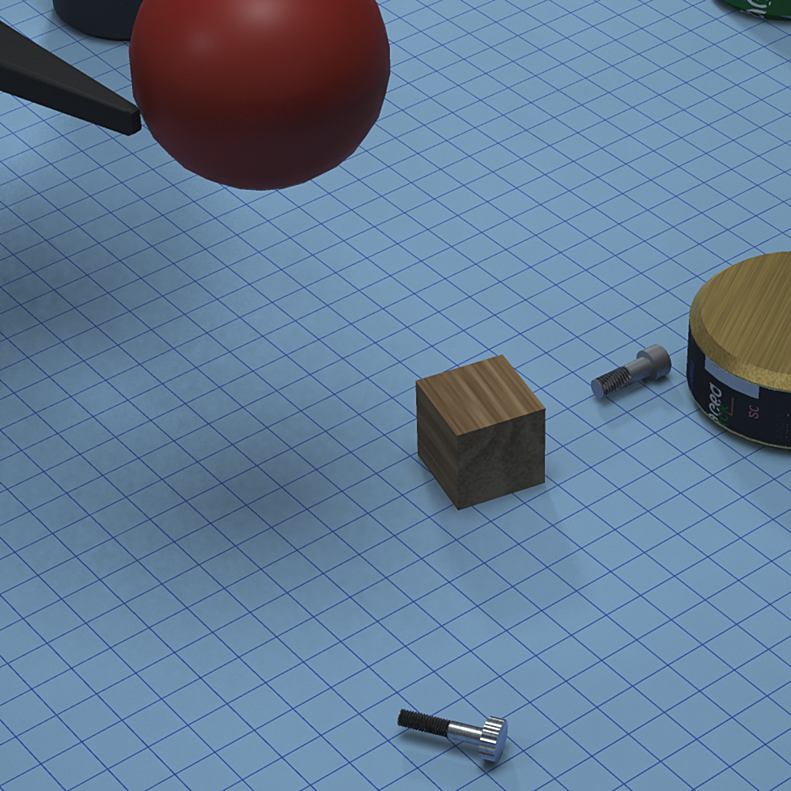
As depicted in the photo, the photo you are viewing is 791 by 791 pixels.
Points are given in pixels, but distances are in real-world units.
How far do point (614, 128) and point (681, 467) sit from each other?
0.226 m

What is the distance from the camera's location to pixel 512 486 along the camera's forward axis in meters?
0.965

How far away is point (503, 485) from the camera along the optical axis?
963mm

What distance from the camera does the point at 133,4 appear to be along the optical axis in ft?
3.949

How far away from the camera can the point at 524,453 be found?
95.8 cm

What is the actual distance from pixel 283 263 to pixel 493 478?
0.554 feet

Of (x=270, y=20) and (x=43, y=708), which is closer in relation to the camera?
(x=270, y=20)

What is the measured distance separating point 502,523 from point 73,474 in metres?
0.159

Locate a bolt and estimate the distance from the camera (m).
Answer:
[633, 371], 1.006 m

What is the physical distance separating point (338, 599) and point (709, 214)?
270mm

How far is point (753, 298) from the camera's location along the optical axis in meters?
0.997

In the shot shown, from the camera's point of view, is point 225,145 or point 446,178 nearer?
point 225,145

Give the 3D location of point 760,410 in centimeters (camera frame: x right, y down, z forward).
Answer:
(13.2, 0.5, 97.0)

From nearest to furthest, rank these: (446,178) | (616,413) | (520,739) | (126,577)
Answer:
1. (520,739)
2. (126,577)
3. (616,413)
4. (446,178)

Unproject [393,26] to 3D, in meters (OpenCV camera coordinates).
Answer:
(-0.001, -0.168, 1.224)

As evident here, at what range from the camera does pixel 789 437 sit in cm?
97.3

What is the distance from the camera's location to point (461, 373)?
967 mm

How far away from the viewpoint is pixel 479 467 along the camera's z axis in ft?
3.126
